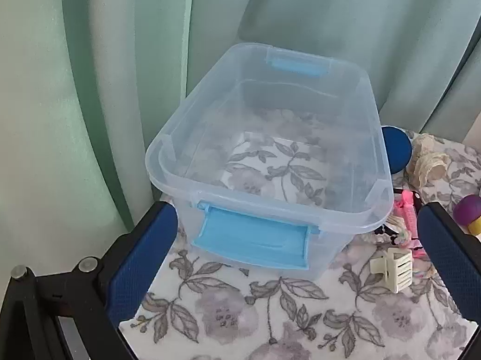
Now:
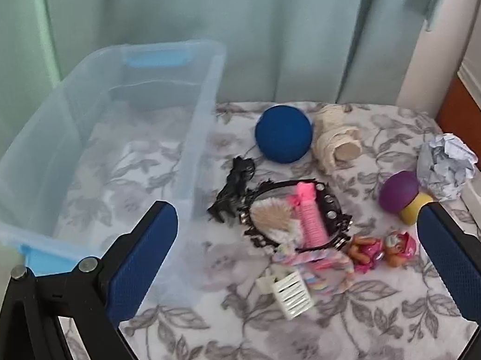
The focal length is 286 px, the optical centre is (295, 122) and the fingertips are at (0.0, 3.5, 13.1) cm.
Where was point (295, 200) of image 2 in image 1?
[398, 203]
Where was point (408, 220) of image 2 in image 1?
[474, 231]
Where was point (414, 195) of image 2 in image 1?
[480, 213]
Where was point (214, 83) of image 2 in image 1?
[364, 99]
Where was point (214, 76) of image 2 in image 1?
[362, 94]
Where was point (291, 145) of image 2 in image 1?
[397, 159]
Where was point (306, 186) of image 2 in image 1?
[408, 193]
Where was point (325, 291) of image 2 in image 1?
[417, 275]
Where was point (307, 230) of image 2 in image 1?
[409, 226]
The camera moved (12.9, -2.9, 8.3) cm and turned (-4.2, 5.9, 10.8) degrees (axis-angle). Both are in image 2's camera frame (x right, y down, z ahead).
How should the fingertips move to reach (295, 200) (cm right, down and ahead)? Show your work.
Match in image 1: (398, 203)
Lens distortion: too large to triangulate
Depth by eye ~ 33.5 cm
Right of the camera ~ 0.0 cm
Down from the camera ~ 9.3 cm
From the fingertips = (right, down, depth) - fingertips = (0.0, 9.3, 33.5) - (0.0, 3.5, 13.1) = (0.0, 5.8, 20.4) cm
Between the fingers? no
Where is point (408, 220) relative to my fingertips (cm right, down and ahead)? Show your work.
Match in image 1: (474, 231)
Lens distortion: too large to triangulate
Depth by eye ~ 32.0 cm
Right of the camera ~ 14.0 cm
Down from the camera ~ 12.1 cm
From the fingertips = (right, down, depth) - fingertips = (14.0, 12.1, 32.0) - (0.0, 3.5, 13.1) = (14.0, 8.6, 18.9) cm
Between the fingers? no
